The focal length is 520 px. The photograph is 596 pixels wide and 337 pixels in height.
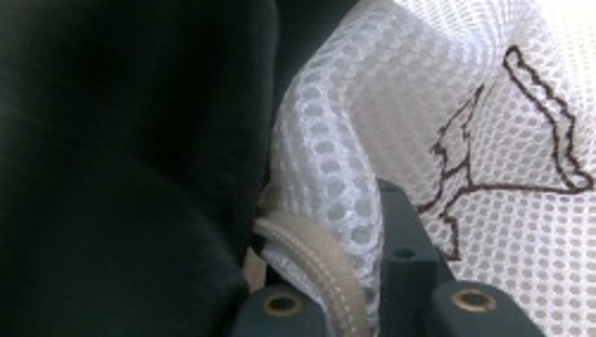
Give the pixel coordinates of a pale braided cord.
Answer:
[340,297]

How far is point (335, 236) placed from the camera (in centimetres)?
8.1

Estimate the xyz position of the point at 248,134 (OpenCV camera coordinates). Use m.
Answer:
(-0.008, -0.005, 0.084)

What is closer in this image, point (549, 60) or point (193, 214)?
point (193, 214)

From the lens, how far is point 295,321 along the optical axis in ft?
0.22

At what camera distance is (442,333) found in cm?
6.5

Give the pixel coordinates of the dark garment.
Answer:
[36, 143]

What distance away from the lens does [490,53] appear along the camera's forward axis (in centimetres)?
16.2

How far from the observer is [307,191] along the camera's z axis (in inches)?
3.31

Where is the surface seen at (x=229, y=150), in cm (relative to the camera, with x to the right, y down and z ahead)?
(-1.1, -0.3, 8.3)

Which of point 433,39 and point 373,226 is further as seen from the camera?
point 433,39

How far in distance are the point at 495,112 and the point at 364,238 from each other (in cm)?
11.4

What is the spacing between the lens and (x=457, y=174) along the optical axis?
0.552 ft

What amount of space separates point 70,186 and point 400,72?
0.256 ft

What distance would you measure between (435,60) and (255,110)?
0.213ft

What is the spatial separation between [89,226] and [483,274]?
12.3 cm

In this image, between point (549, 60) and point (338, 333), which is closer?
point (338, 333)

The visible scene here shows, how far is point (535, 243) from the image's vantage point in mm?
157

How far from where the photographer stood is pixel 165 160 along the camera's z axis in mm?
78
